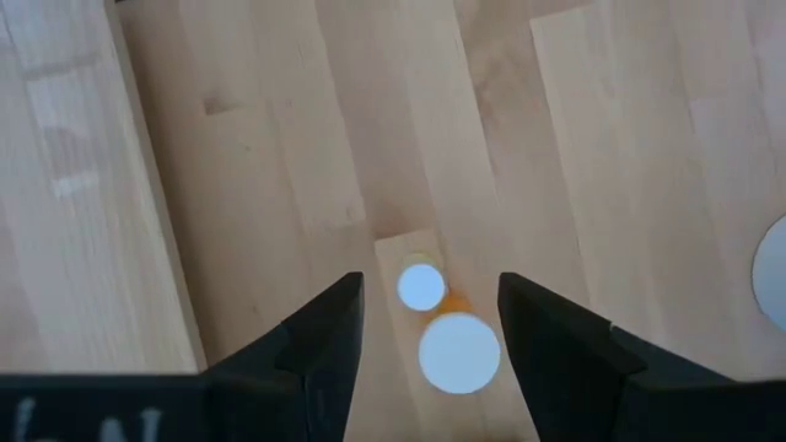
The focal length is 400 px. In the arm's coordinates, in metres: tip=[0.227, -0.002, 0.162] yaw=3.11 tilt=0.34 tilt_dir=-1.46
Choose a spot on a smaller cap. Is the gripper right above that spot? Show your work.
Smaller cap: pixel (421, 281)
Going straight down, the gripper lands at: (416, 238)
Gap right in the image ~ 0.002 m
Gap up in the image ~ -0.020 m
Image right, in the arm's axes = (cos(yaw), sin(yaw)) = (cos(3.11), sin(3.11)) = (-1.000, 0.032)
Image up, in the arm's axes = (-sin(yaw), cos(yaw)) = (-0.032, -1.000)
Move = gap right * image right + gap up * image up = 0.002 * (-1.000, 0.032) + (-0.020) * (-0.032, -1.000) = (-0.001, 0.020) m
Target = tip + move = (0.227, -0.002) + (-0.001, 0.020) = (0.226, 0.018) m
Distance to move = sqrt((-0.001)**2 + 0.020**2) = 0.02002 m
Lined up (within 0.02 m)? 0.02002 >= 0.02, so no
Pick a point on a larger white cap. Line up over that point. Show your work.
Larger white cap: pixel (459, 344)
Going straight down, the gripper lands at: (416, 238)
Gap right in the image ~ 0.023 m
Gap up in the image ~ -0.054 m
Image right, in the arm's axes = (cos(yaw), sin(yaw)) = (cos(3.11), sin(3.11)) = (-1.000, 0.032)
Image up, in the arm's axes = (-sin(yaw), cos(yaw)) = (-0.032, -1.000)
Move = gap right * image right + gap up * image up = 0.023 * (-1.000, 0.032) + (-0.054) * (-0.032, -1.000) = (-0.021, 0.055) m
Target = tip + move = (0.227, -0.002) + (-0.021, 0.055) = (0.206, 0.053) m
Distance to move = sqrt((-0.021)**2 + 0.055**2) = 0.059 m
Lined up before the move (within 0.02 m)? 0.059 >= 0.02, so no
